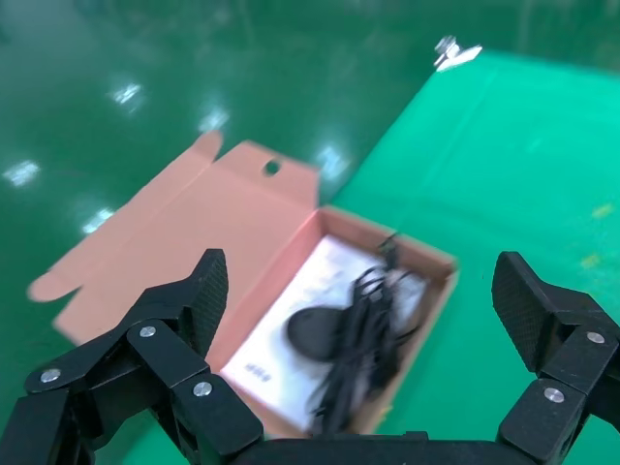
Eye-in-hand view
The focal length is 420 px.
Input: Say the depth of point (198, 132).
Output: It's 73.0 cm away.
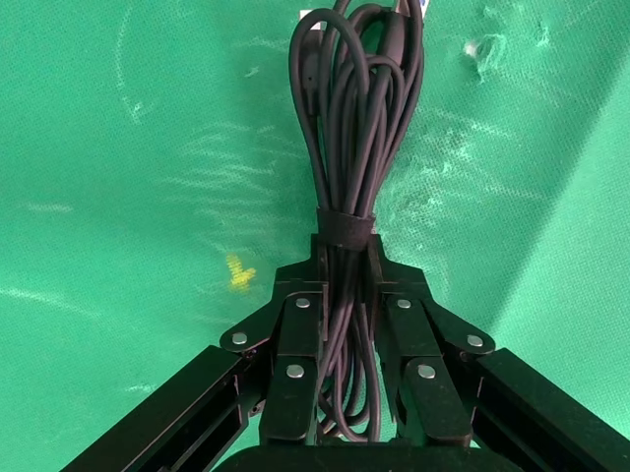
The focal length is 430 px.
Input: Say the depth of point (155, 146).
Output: It's 16.8 cm away.
